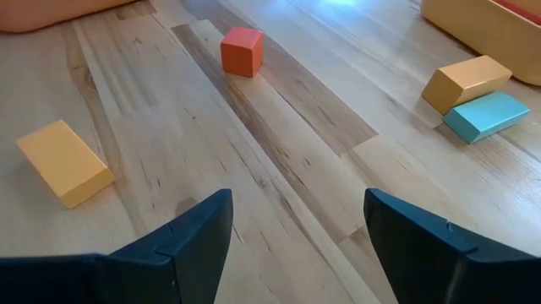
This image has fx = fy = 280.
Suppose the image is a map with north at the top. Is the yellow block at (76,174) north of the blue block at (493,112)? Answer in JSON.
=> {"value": "no"}
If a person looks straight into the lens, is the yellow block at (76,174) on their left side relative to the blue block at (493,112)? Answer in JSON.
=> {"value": "no"}
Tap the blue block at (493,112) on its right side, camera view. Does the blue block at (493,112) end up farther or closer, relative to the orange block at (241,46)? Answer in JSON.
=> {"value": "closer"}
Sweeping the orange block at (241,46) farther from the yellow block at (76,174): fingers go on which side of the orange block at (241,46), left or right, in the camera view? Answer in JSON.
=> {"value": "left"}
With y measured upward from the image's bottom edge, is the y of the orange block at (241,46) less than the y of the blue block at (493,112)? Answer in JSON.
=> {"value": "no"}
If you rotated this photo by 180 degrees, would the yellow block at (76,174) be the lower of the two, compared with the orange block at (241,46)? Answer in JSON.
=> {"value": "no"}
